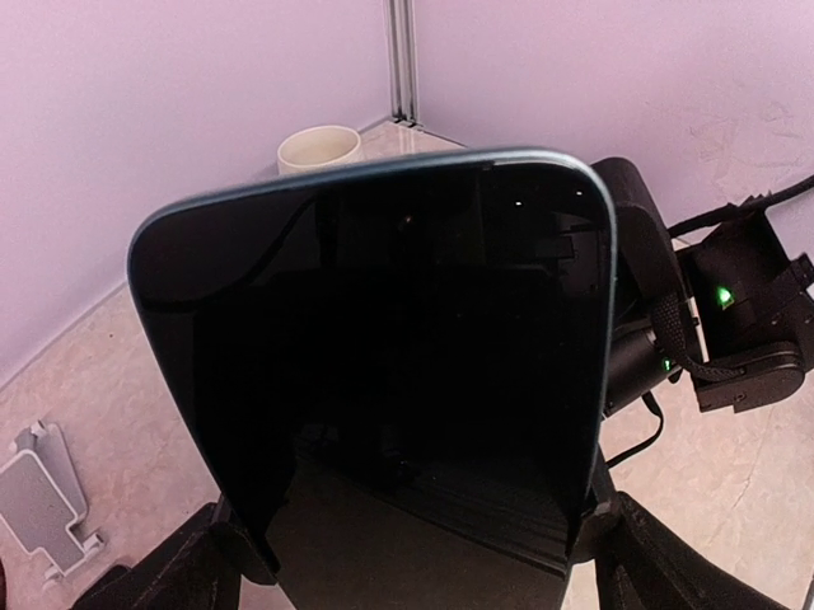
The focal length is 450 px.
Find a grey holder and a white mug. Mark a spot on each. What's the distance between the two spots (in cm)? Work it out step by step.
Grey holder: at (43, 505), depth ~ 23.6 cm
White mug: at (321, 146), depth ~ 47.0 cm
Gap in the image plane ~ 37.1 cm
Depth gap = 47.0 - 23.6 = 23.4 cm
Straight-line distance = sqrt(gap in the image plane**2 + depth gap**2) = sqrt(37.1**2 + 23.4**2) = 43.9 cm
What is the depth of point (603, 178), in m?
0.156
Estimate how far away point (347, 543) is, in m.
0.083
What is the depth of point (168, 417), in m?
0.334
